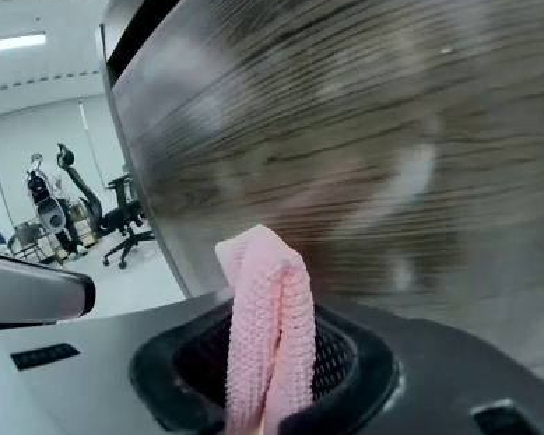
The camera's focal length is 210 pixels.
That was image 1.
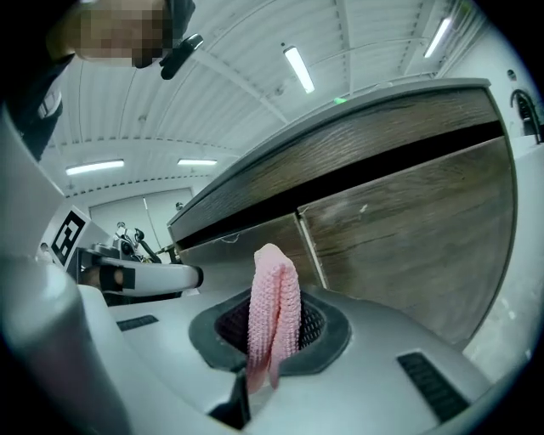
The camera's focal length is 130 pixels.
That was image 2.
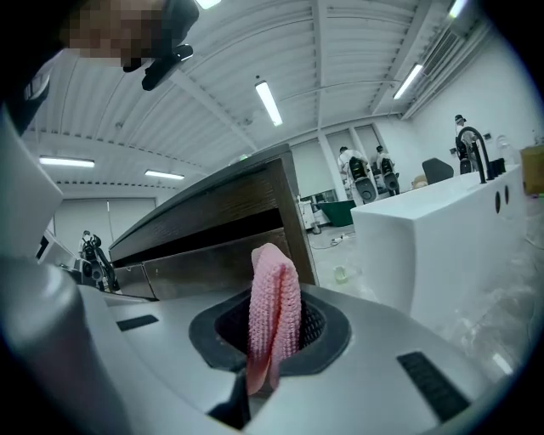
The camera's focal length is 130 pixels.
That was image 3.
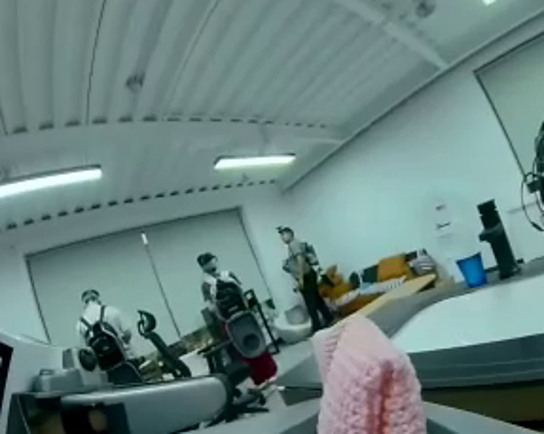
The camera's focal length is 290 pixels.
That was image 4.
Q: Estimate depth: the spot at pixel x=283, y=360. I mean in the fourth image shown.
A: Approximately 353.3 cm.
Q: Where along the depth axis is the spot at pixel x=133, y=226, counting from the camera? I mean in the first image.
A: Approximately 197.5 cm.
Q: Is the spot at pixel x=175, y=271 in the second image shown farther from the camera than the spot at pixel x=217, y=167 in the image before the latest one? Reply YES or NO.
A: NO.
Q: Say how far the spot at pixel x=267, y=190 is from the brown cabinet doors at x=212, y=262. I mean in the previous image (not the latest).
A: Approximately 12.8 cm.
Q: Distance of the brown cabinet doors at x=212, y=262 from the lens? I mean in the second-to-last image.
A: Approximately 17.1 cm.
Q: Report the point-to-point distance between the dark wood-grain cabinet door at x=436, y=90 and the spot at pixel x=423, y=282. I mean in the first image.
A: Approximately 8.3 cm.
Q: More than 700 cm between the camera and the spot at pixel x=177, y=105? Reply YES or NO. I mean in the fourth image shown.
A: NO.
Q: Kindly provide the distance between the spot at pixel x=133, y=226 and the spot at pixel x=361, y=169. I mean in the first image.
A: Approximately 239.5 cm.
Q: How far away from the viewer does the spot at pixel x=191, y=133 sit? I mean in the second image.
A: Approximately 233.6 cm.
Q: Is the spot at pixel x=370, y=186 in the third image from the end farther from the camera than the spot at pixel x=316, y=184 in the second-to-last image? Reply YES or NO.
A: NO.
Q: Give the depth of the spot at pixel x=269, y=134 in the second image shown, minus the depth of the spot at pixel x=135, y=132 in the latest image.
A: 70.9 cm.
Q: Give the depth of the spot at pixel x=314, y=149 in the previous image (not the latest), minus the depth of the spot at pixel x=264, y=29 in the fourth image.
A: 123.1 cm.
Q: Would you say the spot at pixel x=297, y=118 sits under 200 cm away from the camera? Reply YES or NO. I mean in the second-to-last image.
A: NO.
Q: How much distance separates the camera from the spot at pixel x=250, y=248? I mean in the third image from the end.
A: Approximately 19.7 cm.
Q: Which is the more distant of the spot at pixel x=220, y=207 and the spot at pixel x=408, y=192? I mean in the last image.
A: The spot at pixel x=220, y=207.
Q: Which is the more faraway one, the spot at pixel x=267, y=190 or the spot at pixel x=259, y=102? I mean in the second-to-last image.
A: The spot at pixel x=259, y=102.
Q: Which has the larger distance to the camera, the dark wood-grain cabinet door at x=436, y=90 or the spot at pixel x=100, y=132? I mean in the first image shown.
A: The spot at pixel x=100, y=132.
